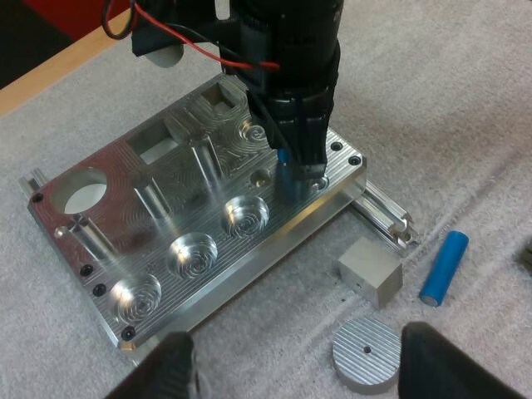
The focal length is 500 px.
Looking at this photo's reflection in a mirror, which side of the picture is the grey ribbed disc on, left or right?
Left.
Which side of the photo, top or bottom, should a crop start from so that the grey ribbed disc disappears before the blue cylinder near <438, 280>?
Bottom.
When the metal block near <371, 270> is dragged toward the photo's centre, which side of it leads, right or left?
Left.
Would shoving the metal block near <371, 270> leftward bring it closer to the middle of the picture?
Yes.
